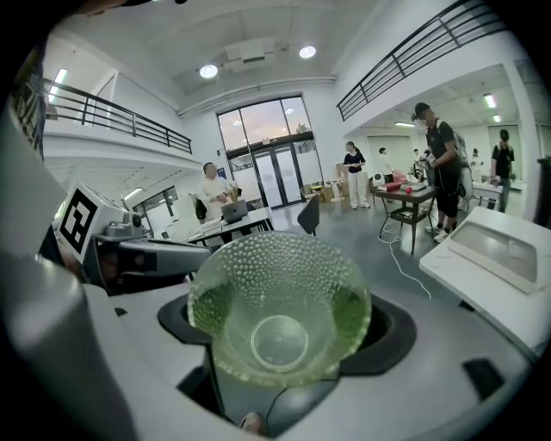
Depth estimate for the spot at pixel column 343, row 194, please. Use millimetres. 4560 millimetres
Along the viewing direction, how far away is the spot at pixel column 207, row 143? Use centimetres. 420.6 centimetres
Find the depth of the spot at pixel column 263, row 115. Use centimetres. 445.5 centimetres
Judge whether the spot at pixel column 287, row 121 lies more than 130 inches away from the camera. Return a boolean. True
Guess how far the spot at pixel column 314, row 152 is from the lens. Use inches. 193.5 inches
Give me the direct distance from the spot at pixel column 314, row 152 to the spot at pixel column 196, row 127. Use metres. 4.860 metres
